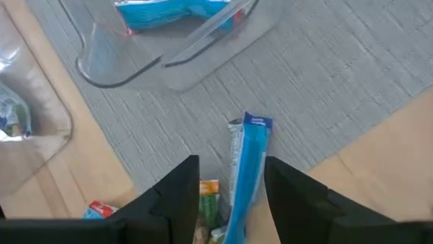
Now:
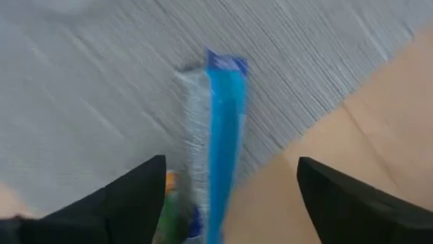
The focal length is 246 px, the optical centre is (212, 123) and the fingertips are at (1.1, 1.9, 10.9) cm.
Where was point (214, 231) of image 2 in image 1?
[236, 221]
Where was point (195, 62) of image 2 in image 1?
[239, 118]
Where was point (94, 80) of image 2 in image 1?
[185, 124]
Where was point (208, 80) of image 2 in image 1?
[243, 128]
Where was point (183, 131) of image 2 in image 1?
[228, 157]
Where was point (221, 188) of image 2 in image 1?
[246, 194]
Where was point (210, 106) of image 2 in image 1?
[242, 143]
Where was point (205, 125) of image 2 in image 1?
[238, 154]
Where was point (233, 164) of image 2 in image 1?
[255, 181]
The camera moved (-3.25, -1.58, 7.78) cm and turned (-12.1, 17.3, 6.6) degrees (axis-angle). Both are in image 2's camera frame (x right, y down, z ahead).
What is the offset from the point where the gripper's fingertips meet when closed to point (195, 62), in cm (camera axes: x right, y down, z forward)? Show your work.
In image 1: (239, 118)
Lens distortion: small
Without the rotation = (239, 118) rotated by (12.1, -17.3, -6.6) degrees = (160, 65)
Shift in x = 160 - 195 = -35 px
Pixels from centre = 160 - 212 = -52 px
Depth = (focal length * move right - pixels from centre * move ahead) / shift = (246 * (-3.25) - (-52) * 7.78) / (-35) = (-799.5 - (-404.56)) / (-35) = -394.94 / (-35) = 11.3 cm
Right of the camera = (x - centre x) * depth / focal length = (195 - 212) * 11.3 / 246 = -0.8 cm
Down from the camera = (y - centre y) * depth / focal length = (62 - 123) * 11.3 / 246 = -2.8 cm
Offset = (right, down, depth) - fingertips = (-0.8, -2.8, 11.3) - (1.1, 1.9, 10.9) = (-1.9, -4.7, 0.4) cm
Would the fingertips close on that exact spot? no
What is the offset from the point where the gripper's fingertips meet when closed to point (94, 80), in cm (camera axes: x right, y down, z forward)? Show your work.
In image 1: (185, 124)
Lens distortion: small
Without the rotation = (185, 124) rotated by (12.1, -17.3, -6.6) degrees = (100, 77)
Shift in x = 100 - 94 = 6 px, too small to triangulate
Depth: about 12.4 cm
Right of the camera = (x - centre x) * depth / focal length = (94 - 212) * 12.4 / 246 = -5.9 cm
Down from the camera = (y - centre y) * depth / focal length = (80 - 123) * 12.4 / 246 = -2.2 cm
Offset = (right, down, depth) - fingertips = (-5.9, -2.2, 12.4) - (1.1, 1.9, 10.9) = (-7.0, -4.1, 1.5) cm
Would the fingertips close on that exact spot? no
